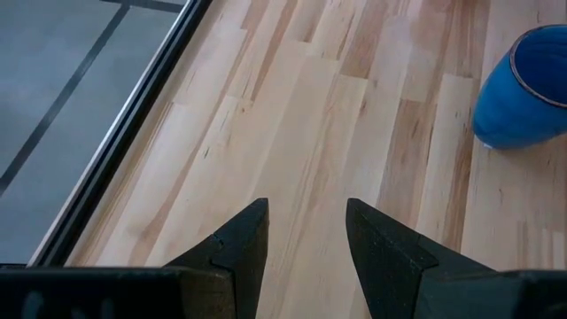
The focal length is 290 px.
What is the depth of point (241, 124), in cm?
36.9
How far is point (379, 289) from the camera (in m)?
0.08
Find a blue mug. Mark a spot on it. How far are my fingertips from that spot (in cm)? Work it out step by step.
Where the fingertips would meet: at (312, 212), depth: about 11.0 cm
Blue mug: at (520, 111), depth: about 24.6 cm
Forward = object depth - fingertip depth = 24.6 - 11.0 = 13.6 cm
Right of the fingertips: about 19.4 cm
Down from the fingertips: about -6.3 cm
Straight-line distance = sqrt(forward^2 + right^2 + down^2) = sqrt(13.6^2 + 19.4^2 + (-6.3)^2) = 24.5 cm
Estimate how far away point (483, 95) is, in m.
0.29
